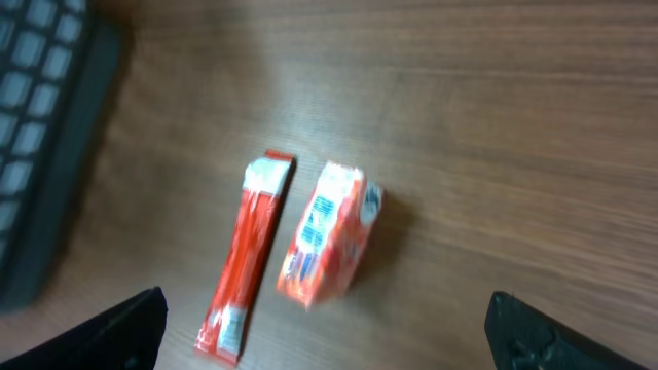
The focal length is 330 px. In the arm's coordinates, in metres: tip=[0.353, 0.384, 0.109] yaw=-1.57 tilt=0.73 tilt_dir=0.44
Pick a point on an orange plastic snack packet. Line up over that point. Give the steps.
Orange plastic snack packet: pixel (325, 252)
Spot straight below the gripper: (395, 281)
Gap right in the picture ≈ -0.025 m
Gap up in the picture ≈ 0.016 m
Picture right, in the arm's axes = (cos(yaw), sin(yaw)) = (cos(-1.57), sin(-1.57)) = (0.001, -1.000)
Picture up, in the arm's axes = (-sin(yaw), cos(yaw)) = (1.000, 0.001)
Move = gap right × picture right + gap up × picture up = -0.025 × (0.001, -1.000) + 0.016 × (1.000, 0.001) = (0.016, 0.025) m
Goal = tip + move = (0.353, 0.384) + (0.016, 0.025) = (0.369, 0.409) m
Distance to move = √(0.016² + 0.025²) = 0.030 m
Lined up before the move (within 0.02 m)? 0.030 ≥ 0.02, so no
